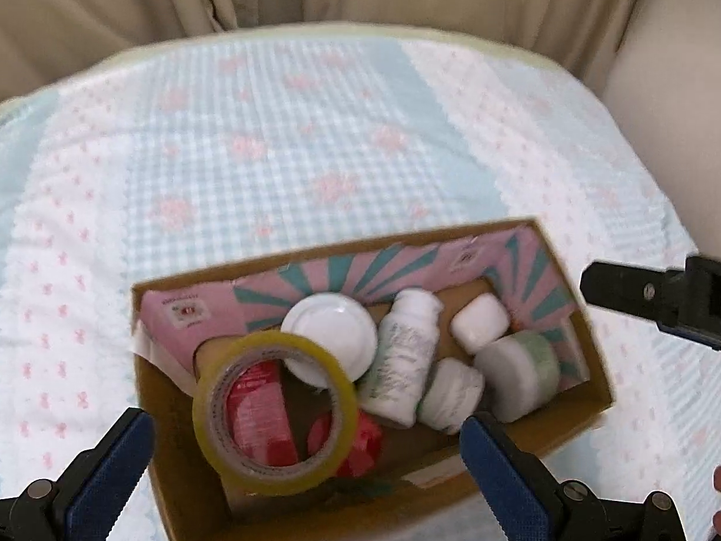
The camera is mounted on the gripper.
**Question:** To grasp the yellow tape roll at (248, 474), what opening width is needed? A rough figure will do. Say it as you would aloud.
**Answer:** Ten centimetres.

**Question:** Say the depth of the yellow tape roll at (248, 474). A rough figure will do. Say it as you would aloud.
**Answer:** Twenty centimetres.

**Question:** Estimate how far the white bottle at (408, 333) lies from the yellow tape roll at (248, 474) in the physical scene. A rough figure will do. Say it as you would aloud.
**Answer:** Sixteen centimetres.

